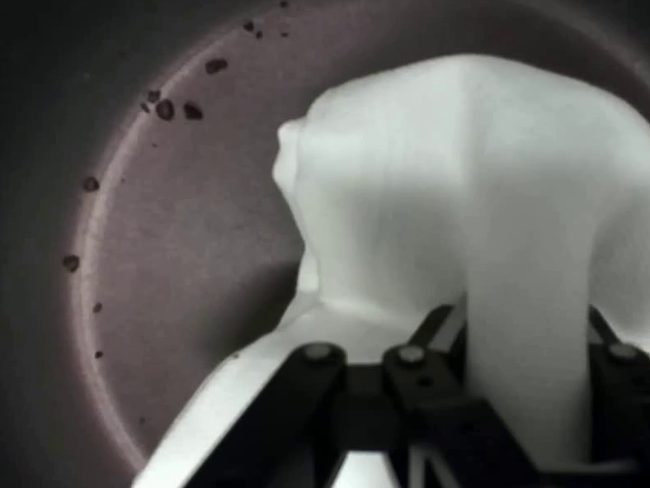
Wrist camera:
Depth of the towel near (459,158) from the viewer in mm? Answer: ~173 mm
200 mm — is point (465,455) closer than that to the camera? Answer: yes
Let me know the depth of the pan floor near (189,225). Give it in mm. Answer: ~222 mm
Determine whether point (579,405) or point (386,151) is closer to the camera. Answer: point (579,405)
